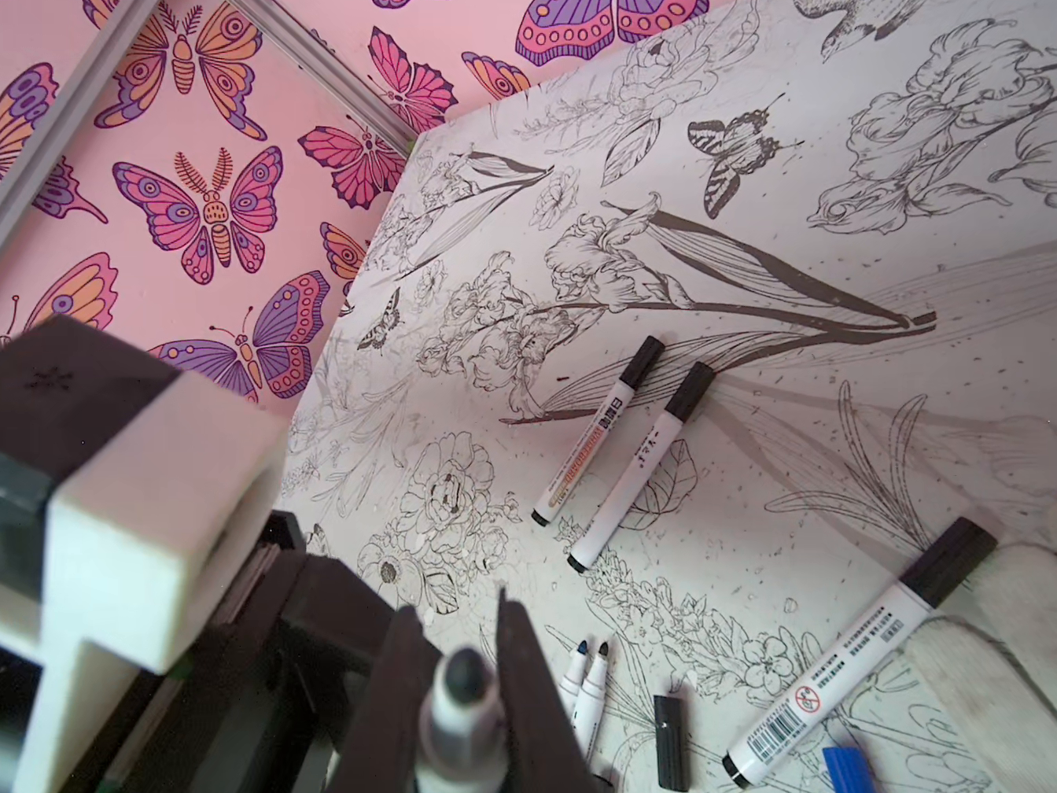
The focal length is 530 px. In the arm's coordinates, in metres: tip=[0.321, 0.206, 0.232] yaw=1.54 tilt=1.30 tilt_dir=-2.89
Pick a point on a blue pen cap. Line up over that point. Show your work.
Blue pen cap: at (845, 760)
Spot straight below the gripper: (460, 639)
Offset right in the image ≈ 0.001 m
Offset up in the image ≈ -0.003 m
Image right, in the arm's axes = (cos(yaw), sin(yaw)) = (cos(1.54), sin(1.54)) = (0.031, 1.000)
Image up, in the arm's axes = (-sin(yaw), cos(yaw)) = (-1.000, 0.031)
Move = offset right · image right + offset up · image up = 0.001 · (0.031, 1.000) + (-0.003) · (-1.000, 0.031) = (0.003, 0.001) m
Goal = tip + move = (0.321, 0.206) + (0.003, 0.001) = (0.324, 0.207) m
Distance to move = √(0.003² + 0.001²) = 0.003 m
Lined up before moving (within 0.02 m)? 0.003 < 0.02, so yes
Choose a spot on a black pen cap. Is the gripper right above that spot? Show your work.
Black pen cap: at (966, 544)
Spot straight below the gripper: (460, 639)
Offset right in the image ≈ 0.069 m
Offset up in the image ≈ 0.056 m
Image right, in the arm's axes = (cos(yaw), sin(yaw)) = (cos(1.54), sin(1.54)) = (0.031, 1.000)
Image up, in the arm's axes = (-sin(yaw), cos(yaw)) = (-1.000, 0.031)
Move = offset right · image right + offset up · image up = 0.069 · (0.031, 1.000) + 0.056 · (-1.000, 0.031) = (-0.054, 0.071) m
Goal = tip + move = (0.321, 0.206) + (-0.054, 0.071) = (0.267, 0.277) m
Distance to move = √((-0.054)² + 0.071²) = 0.089 m
Lined up (within 0.02 m)? 0.089 ≥ 0.02, so no
